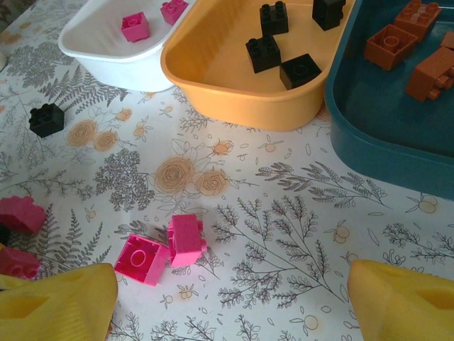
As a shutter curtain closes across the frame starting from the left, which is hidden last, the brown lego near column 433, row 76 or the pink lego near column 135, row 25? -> the brown lego
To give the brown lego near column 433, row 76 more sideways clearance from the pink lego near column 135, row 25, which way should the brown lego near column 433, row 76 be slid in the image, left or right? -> right
